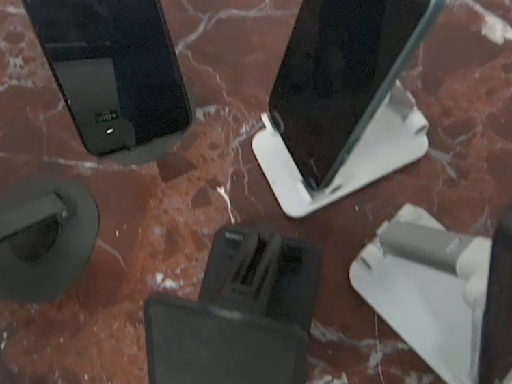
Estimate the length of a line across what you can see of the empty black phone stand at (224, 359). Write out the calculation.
Real size ~ 6.9 cm
Opposite edges: (146, 349), (305, 371)
Apparent size = sqrt((305 - 146)**2 + (371 - 349)**2) = 161 px
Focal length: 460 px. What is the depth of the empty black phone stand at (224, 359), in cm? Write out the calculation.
Depth = focal length * real size / apparent size = 460 * 6.9 / 161 = 19.7 cm
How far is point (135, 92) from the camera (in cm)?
28.5
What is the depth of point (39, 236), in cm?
31.0
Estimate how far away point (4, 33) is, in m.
0.395
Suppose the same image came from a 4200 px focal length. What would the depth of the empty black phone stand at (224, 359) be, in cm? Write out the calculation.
Depth = focal length * real size / apparent size = 4200 * 6.9 / 161 = 180.0 cm
